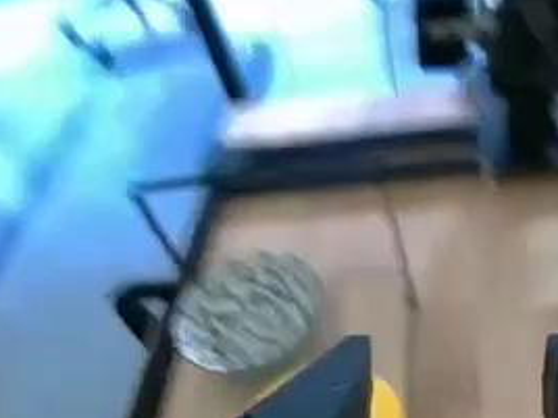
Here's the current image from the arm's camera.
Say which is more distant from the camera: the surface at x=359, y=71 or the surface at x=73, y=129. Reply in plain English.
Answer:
The surface at x=73, y=129, it's more distant.
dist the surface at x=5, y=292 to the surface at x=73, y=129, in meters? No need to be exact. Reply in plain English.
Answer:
Best guess: 0.8 m.
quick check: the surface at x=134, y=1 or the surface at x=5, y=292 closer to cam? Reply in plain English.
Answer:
Pretty sure it's the surface at x=5, y=292.
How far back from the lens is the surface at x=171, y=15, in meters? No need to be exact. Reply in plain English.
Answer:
3.2 m or so.
